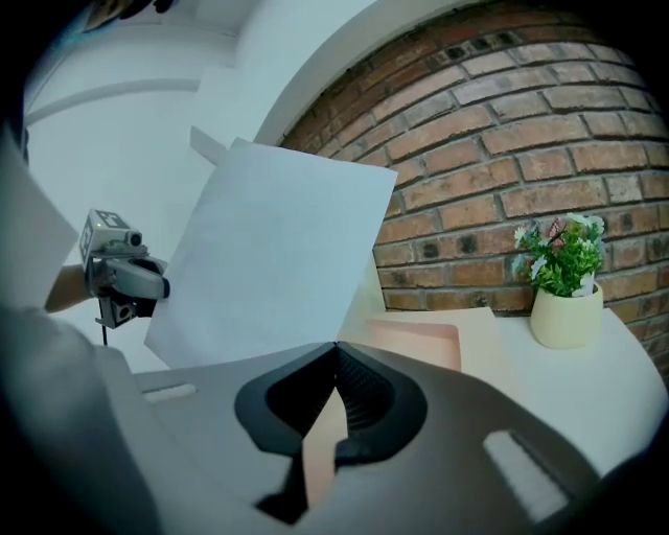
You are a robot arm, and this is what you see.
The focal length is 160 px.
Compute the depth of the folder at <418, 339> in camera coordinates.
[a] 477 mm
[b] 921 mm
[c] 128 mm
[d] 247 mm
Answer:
d
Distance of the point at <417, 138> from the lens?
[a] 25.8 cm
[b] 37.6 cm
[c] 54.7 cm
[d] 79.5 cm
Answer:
a
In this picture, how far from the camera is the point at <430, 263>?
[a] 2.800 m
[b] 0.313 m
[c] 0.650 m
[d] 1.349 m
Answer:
b
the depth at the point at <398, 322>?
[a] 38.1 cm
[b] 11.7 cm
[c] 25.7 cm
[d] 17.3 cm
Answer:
c
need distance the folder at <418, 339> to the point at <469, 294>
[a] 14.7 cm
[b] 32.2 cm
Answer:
a
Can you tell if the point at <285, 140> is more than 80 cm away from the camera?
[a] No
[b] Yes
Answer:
a
